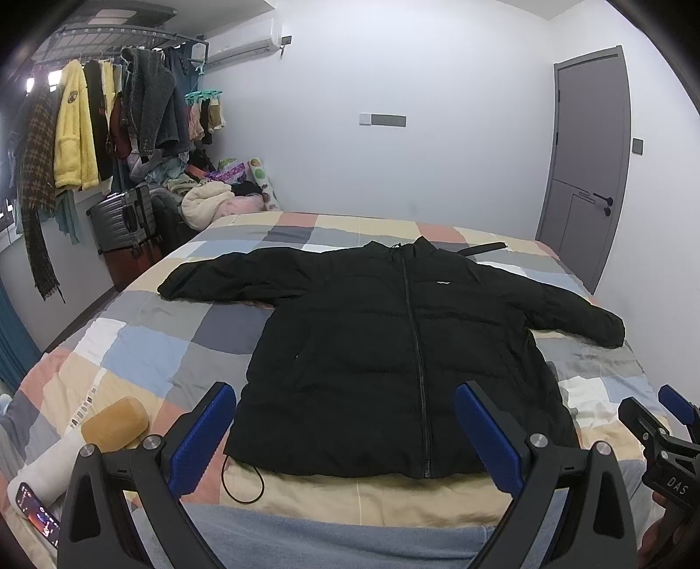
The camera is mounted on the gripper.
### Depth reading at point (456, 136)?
I'd say 1.61 meters.

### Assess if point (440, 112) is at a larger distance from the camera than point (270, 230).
yep

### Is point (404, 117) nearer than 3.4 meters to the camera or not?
yep

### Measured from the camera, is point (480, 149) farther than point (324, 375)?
yep

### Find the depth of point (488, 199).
1.83 meters.

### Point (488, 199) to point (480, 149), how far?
Best guess: 0.42 meters.

